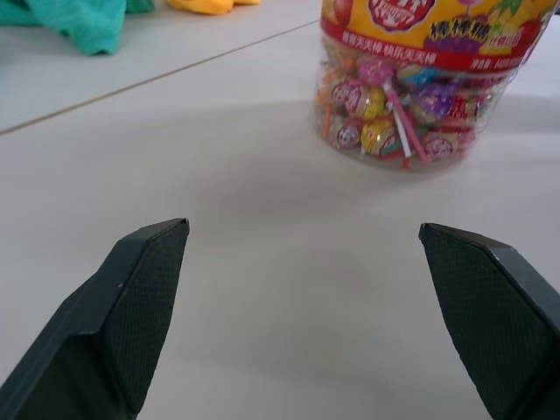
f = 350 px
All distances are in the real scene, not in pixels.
Going straight from point (x=522, y=263) to point (x=103, y=346) covers 8.0 centimetres.
Compared with point (x=103, y=346), point (x=162, y=302) is farther from the lens by 2.4 centimetres.
Point (x=408, y=54) appears at a camera distance of 18.3 centimetres.
The distance from the camera to point (x=324, y=74) exceeds that to point (x=522, y=263) by 15.6 centimetres.
Point (x=362, y=121) is at a depth of 21.7 centimetres.
The distance separating point (x=408, y=54) and point (x=362, y=121) is roughly 4.7 centimetres.
Judging by eye, point (x=112, y=276) is 6.4 centimetres from the camera.
